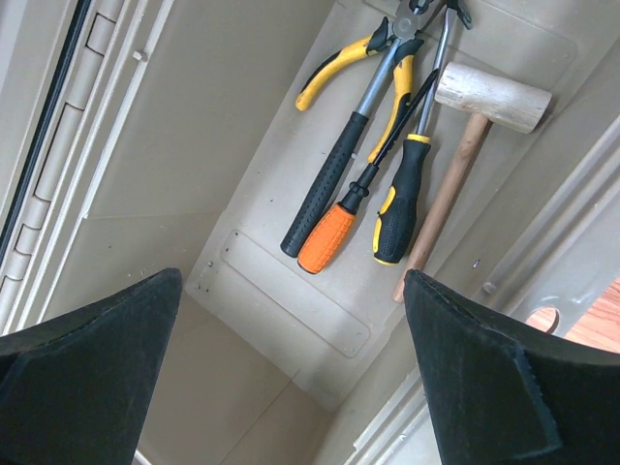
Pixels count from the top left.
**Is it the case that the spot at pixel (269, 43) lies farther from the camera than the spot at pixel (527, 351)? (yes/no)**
Yes.

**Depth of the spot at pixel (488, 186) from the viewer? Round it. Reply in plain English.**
The camera is 29 cm from the spot at pixel (488, 186).

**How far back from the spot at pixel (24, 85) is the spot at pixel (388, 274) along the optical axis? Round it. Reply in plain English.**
Estimated 13 cm.

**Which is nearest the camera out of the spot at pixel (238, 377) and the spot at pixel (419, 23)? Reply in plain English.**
The spot at pixel (419, 23) is nearer.

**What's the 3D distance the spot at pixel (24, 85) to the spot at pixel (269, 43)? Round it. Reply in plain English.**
Close to 15 cm.

